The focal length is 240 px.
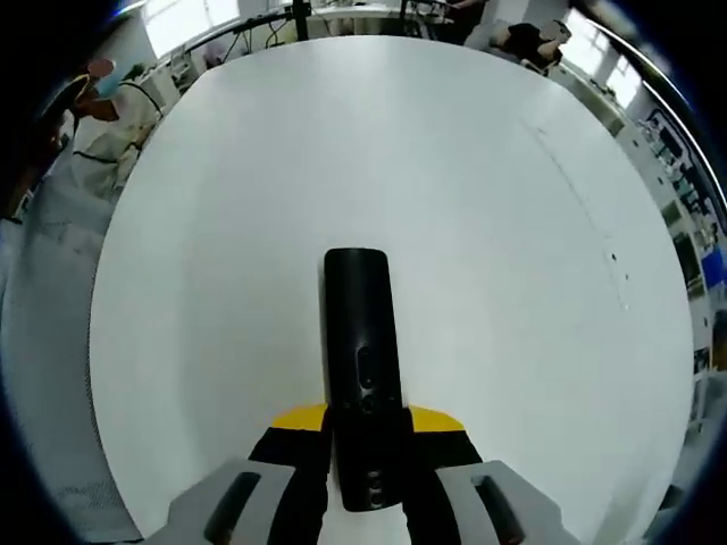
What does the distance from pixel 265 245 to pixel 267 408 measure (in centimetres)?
11.3

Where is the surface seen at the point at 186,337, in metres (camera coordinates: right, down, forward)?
(-0.134, 0.036, 0.142)

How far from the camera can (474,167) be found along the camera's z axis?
0.188 metres

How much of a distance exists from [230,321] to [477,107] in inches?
14.85

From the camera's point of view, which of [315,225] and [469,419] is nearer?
[469,419]

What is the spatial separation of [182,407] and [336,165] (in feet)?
0.769

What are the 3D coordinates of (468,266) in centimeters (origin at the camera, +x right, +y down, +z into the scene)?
(7.3, -1.7, 15.8)

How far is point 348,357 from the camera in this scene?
114 mm

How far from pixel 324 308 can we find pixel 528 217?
0.193 meters

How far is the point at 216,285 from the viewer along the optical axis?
15.3cm

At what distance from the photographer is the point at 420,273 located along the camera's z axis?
15.6 cm

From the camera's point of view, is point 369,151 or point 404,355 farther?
point 369,151

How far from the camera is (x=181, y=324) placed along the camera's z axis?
0.474ft

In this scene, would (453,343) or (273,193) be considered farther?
(273,193)

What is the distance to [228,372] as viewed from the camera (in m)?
0.136

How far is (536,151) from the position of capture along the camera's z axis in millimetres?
208

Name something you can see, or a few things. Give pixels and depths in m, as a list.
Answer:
- black remote (361, 341): 0.117 m

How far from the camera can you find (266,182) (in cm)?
18.0
